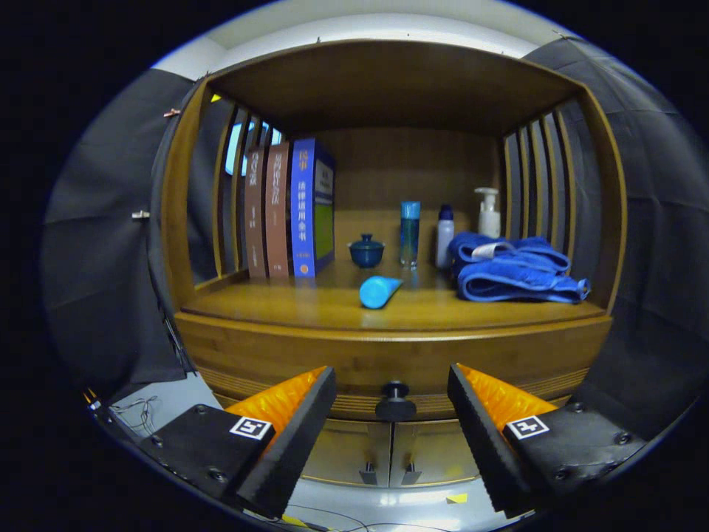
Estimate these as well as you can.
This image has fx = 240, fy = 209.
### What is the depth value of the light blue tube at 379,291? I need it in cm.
~25.1 centimeters

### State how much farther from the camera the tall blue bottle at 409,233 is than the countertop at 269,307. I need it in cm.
~17.1 centimeters

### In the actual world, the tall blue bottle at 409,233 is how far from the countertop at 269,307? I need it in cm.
~29.2 centimeters

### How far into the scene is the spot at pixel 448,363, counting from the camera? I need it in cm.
~19.5 centimeters

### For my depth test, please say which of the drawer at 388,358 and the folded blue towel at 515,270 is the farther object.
the folded blue towel

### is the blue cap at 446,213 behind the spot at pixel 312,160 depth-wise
yes

